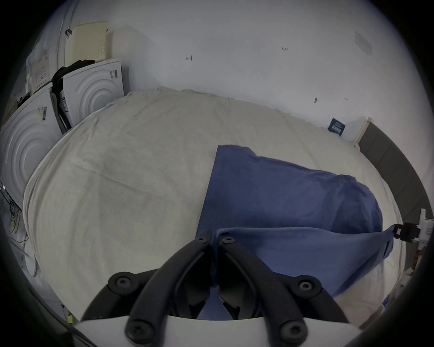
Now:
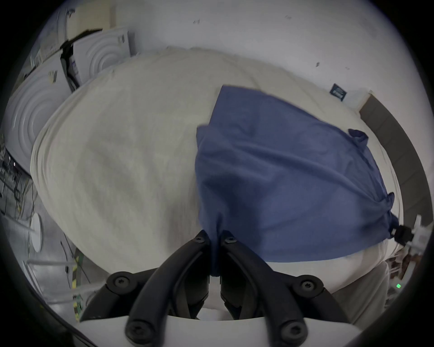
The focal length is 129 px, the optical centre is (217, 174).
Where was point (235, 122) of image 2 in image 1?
hidden
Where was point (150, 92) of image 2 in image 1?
[115, 194]
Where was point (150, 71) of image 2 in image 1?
[124, 140]
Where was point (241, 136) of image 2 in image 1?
hidden
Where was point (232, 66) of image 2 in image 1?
[218, 128]
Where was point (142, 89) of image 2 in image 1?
[107, 184]
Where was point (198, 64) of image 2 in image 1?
[178, 130]
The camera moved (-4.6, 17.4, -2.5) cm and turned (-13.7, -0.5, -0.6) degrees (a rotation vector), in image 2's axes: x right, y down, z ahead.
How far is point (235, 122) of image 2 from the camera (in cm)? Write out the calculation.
Match in image 1: hidden, so can't triangulate
Depth by eye ≈ 22.0 cm
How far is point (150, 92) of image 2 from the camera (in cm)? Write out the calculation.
Match in image 1: (115, 194)
Lens distortion: too large to triangulate
Depth by eye ≈ 22.8 cm
